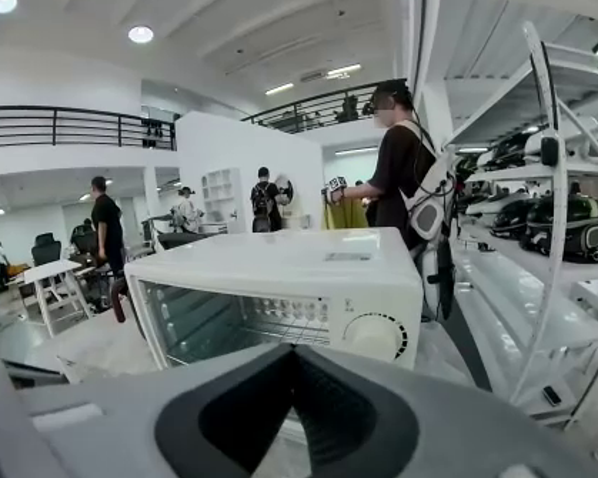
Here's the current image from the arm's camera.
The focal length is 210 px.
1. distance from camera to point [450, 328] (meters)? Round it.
1.4 meters
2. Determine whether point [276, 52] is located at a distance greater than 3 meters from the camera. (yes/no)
yes
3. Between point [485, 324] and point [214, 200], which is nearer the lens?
point [485, 324]
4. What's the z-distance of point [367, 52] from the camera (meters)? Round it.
4.4 meters
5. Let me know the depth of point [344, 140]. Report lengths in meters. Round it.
4.7 meters
